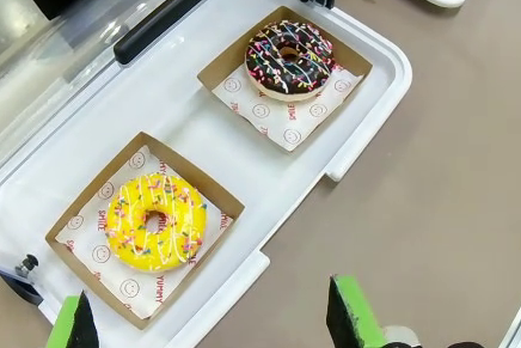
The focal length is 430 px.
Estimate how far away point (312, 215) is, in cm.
40.8
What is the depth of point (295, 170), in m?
0.414
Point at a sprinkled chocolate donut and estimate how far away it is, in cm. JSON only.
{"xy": [289, 58], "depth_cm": 43.8}
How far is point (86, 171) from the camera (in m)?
0.440
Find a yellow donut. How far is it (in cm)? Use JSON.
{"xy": [148, 251], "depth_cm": 37.1}
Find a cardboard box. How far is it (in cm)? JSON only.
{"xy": [185, 169], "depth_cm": 41.4}
